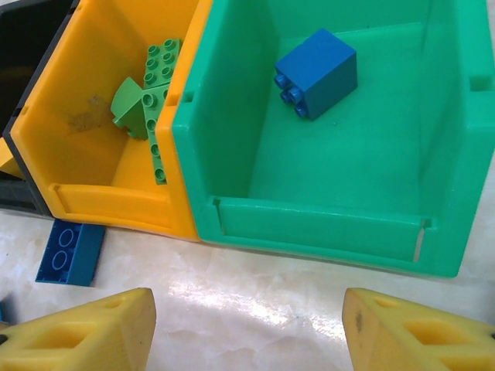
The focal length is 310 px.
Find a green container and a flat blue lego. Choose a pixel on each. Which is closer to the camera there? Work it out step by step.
Green container: pixel (326, 232), depth ≈ 13.7 cm
Flat blue lego: pixel (69, 253), depth ≈ 21.6 cm
Compare the depths: 13.7 < 21.6
Answer: green container
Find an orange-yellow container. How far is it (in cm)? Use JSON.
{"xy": [93, 196], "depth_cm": 19.1}
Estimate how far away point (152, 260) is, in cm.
21.1
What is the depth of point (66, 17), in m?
0.22
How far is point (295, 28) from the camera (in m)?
0.23
